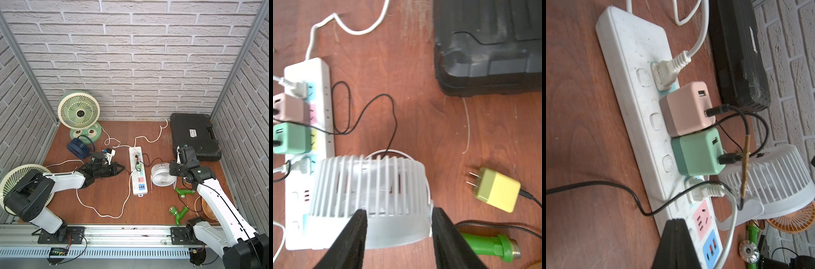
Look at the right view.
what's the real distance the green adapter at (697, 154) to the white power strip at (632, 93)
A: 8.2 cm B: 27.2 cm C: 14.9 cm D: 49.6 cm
A
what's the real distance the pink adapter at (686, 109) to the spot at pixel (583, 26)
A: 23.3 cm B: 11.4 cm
B
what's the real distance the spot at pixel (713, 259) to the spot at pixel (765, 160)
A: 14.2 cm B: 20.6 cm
A
